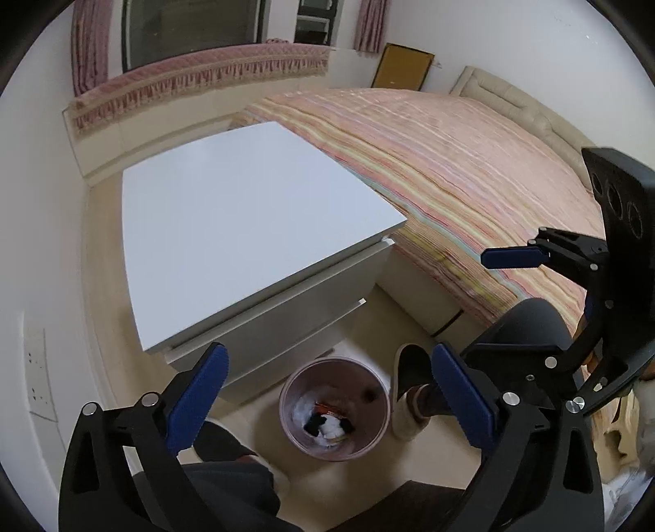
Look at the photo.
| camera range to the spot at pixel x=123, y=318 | 63 cm |
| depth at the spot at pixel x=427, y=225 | 50 cm |
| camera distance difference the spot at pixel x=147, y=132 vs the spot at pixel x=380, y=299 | 26 cm |
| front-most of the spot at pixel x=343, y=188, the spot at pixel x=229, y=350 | the spot at pixel x=229, y=350 |
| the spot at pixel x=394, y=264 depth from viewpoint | 62 cm |
